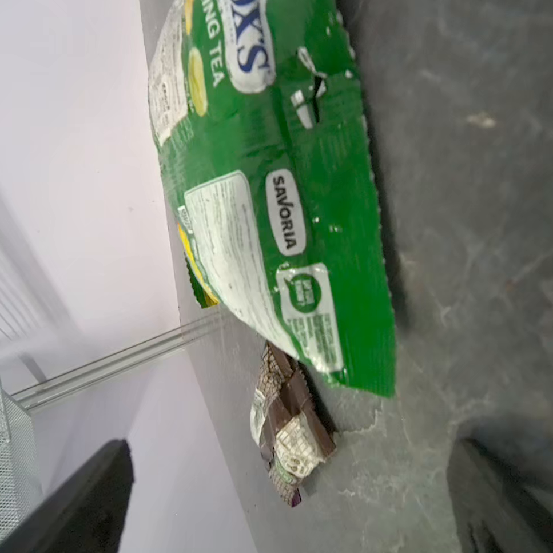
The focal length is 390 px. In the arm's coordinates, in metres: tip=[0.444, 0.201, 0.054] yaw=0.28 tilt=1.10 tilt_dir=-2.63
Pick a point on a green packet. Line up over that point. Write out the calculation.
Green packet: pixel (258, 120)
Going straight down, the gripper lands at: (410, 385)
Offset right in the picture ~ -0.056 m
Offset up in the picture ~ 0.057 m
Picture right, in the arm's axes = (cos(yaw), sin(yaw)) = (cos(0.28), sin(0.28)) = (0.961, 0.276)
Picture up, in the arm's axes = (-sin(yaw), cos(yaw)) = (-0.276, 0.961)
Move = offset right * picture right + offset up * picture up = -0.056 * (0.961, 0.276) + 0.057 * (-0.276, 0.961) = (-0.070, 0.039) m
Goal = tip + move = (0.444, 0.201) + (-0.070, 0.039) = (0.374, 0.240) m
Length of the move = sqrt((-0.070)**2 + 0.039**2) = 0.080 m
Lined up to begin with (within 0.02 m)? 0.080 >= 0.02, so no
